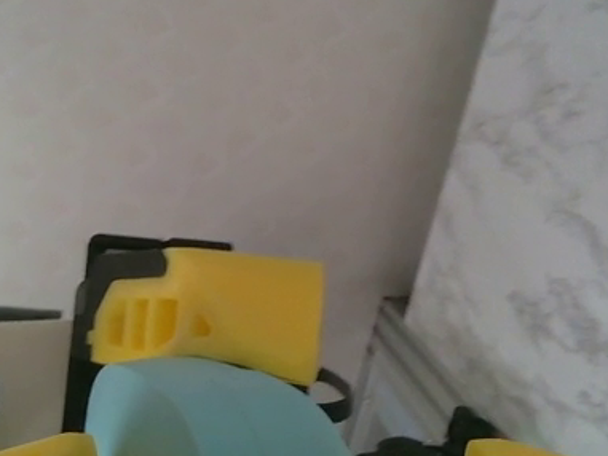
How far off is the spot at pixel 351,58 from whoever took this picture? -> roughly 0.700m
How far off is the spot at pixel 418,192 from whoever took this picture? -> roughly 0.783m
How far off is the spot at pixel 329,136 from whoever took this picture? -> roughly 0.721m
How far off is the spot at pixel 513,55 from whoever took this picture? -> roughly 0.624m
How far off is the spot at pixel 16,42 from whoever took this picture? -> roughly 0.585m
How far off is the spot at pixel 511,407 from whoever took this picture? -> roughly 0.570m
